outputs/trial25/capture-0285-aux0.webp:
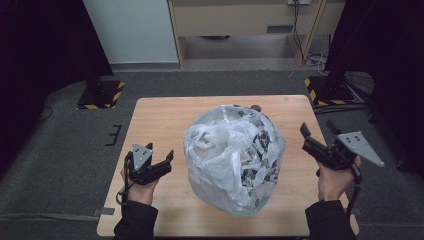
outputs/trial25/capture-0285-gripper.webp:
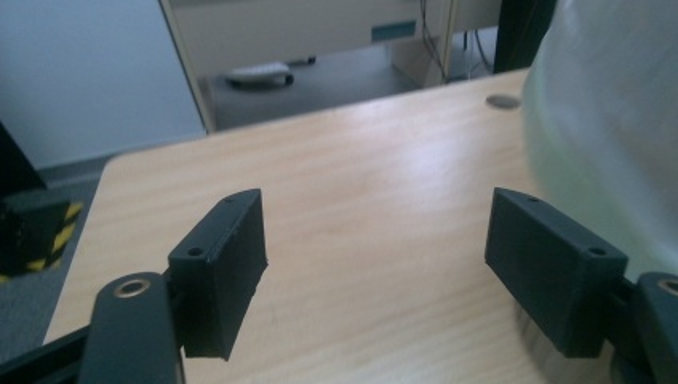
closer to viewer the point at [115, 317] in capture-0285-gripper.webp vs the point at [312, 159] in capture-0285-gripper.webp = the point at [115, 317] in capture-0285-gripper.webp
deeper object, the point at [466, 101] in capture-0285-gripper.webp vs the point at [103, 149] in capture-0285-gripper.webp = the point at [103, 149] in capture-0285-gripper.webp
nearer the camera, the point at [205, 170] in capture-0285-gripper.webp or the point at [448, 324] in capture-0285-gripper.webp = the point at [448, 324] in capture-0285-gripper.webp
